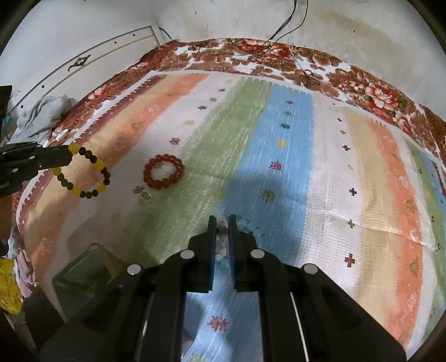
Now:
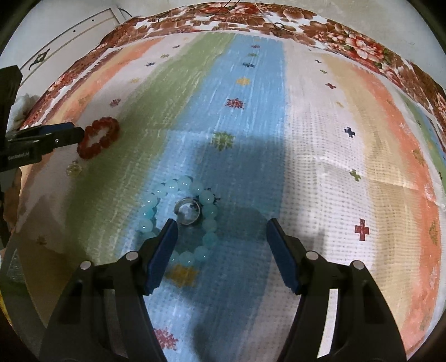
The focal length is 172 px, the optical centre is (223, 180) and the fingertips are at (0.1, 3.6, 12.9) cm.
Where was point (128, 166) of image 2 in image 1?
[199, 204]
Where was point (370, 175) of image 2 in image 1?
[362, 223]
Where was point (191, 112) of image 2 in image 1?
[245, 169]
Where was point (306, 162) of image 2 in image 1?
[319, 214]
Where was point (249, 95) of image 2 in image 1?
[286, 158]
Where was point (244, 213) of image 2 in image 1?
[279, 246]
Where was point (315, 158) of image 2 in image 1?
[325, 211]
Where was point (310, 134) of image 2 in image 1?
[324, 193]
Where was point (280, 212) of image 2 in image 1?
[300, 245]
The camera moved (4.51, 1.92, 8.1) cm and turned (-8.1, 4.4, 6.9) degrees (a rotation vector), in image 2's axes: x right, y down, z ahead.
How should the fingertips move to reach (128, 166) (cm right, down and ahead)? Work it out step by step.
In image 1: (199, 204)
Lens distortion: too large to triangulate
Depth ≈ 15.1 cm
Right of the camera ≈ -9.4 cm
Down from the camera ≈ -1.3 cm
Offset = (right, down, depth) − fingertips = (-9.4, -1.3, 15.1) − (0.1, 3.6, 12.9) = (-9.5, -4.9, 2.2) cm
Between the fingers? no
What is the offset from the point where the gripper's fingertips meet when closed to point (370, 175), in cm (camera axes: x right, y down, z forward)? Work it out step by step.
In image 1: (362, 223)
Lens distortion: too large to triangulate
Depth ≈ 13.5 cm
Right of the camera ≈ 15.9 cm
Down from the camera ≈ -0.6 cm
Offset = (right, down, depth) − fingertips = (15.9, -0.6, 13.5) − (0.1, 3.6, 12.9) = (15.8, -4.2, 0.6) cm
Between the fingers? no
